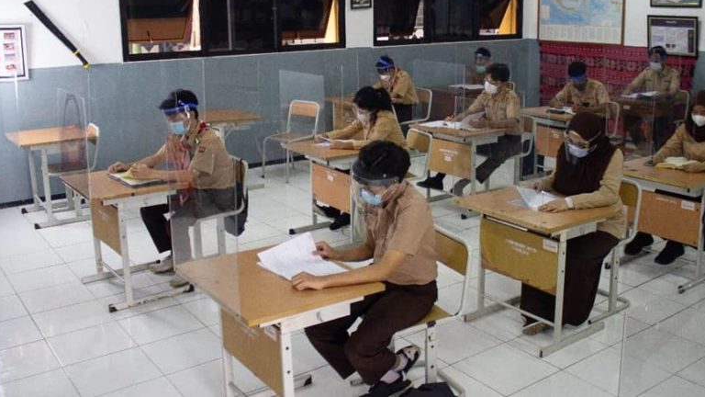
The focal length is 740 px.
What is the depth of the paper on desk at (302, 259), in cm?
301.6
